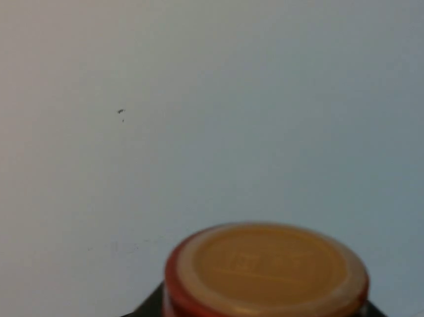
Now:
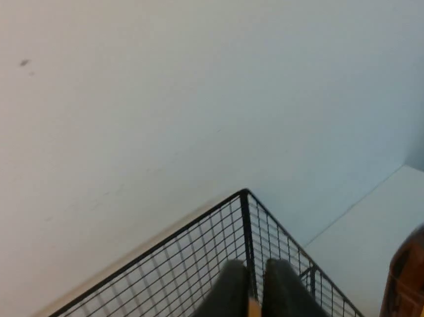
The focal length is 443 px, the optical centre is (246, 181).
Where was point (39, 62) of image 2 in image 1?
[129, 111]
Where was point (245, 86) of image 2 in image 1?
[288, 178]
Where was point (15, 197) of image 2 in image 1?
[73, 218]
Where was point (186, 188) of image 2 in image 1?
hidden
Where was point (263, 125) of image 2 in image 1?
[298, 220]
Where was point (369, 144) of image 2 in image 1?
[399, 271]
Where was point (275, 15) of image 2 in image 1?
[325, 125]
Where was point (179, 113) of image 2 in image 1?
[227, 186]
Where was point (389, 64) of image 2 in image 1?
out of view
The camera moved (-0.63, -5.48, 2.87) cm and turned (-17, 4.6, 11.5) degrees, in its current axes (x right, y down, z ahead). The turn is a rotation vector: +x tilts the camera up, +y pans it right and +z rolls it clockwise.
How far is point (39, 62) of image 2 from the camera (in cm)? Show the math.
In image 1: (129, 111)
Lens distortion: small
Without the rotation = (129, 111) rotated by (17, -4.6, -11.5) degrees = (50, -5)
Parallax in y = -5 - 62 = -67 px
Pixels from centre = -5 - 181 = -186 px
Depth = (focal length · move down - pixels from centre · move ahead) / parallax = (443 · (-5.48) - (-186) · 2.87) / (-67) = (-2427.64 - (-533.82)) / (-67) = -1893.82 / (-67) = 28.3 cm
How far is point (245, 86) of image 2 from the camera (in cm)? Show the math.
In image 1: (288, 178)
Lens distortion: small
Without the rotation = (288, 178) rotated by (17, -4.6, -11.5) degrees = (238, 38)
Parallax in y = 38 - 86 = -48 px
Pixels from centre = 38 - 181 = -143 px
Depth = (focal length · move down - pixels from centre · move ahead) / parallax = (443 · (-5.48) - (-143) · 2.87) / (-48) = (-2427.64 - (-410.41)) / (-48) = -2017.23 / (-48) = 42.0 cm
